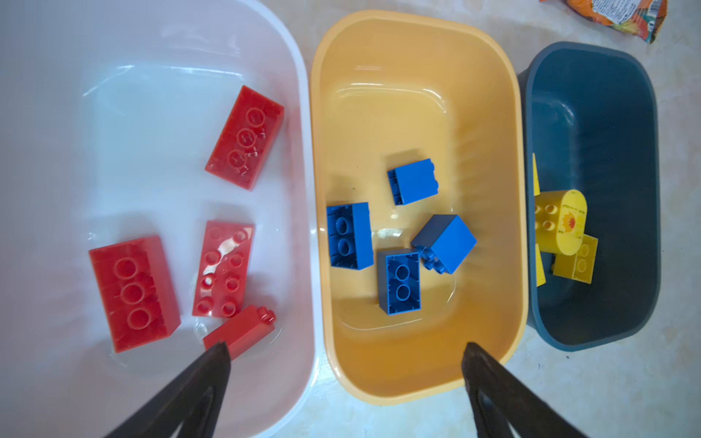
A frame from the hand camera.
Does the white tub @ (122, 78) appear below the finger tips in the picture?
No.
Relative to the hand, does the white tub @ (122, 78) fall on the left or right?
Left for the white tub @ (122, 78).
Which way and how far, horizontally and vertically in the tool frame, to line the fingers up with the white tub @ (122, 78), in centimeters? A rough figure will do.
It's 16 centimeters to the left and 9 centimeters up in the gripper's frame.
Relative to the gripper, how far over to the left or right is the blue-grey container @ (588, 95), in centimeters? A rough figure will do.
Maybe 26 centimeters to the right.
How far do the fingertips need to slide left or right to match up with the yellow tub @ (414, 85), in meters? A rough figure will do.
I'd say 0.07 meters to the right.
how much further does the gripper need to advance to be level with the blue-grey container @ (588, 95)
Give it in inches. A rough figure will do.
Roughly 9 inches ahead of the tips.
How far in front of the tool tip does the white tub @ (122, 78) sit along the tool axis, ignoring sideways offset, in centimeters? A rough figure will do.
14 centimeters forward.
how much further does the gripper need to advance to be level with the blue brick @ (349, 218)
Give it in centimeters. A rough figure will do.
Something like 11 centimeters.
